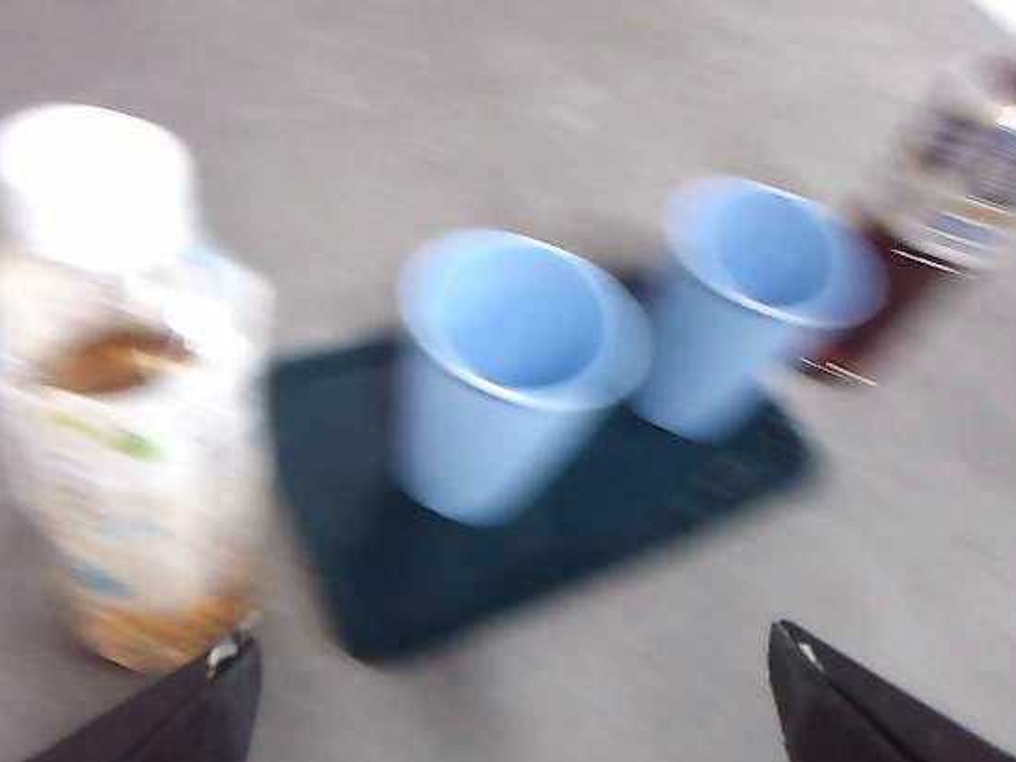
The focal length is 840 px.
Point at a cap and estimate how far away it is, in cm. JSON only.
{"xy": [96, 190], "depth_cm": 16.9}
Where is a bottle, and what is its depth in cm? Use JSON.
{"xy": [112, 334], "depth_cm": 18.6}
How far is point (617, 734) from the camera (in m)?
0.35
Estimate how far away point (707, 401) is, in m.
0.42
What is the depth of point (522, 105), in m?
0.57
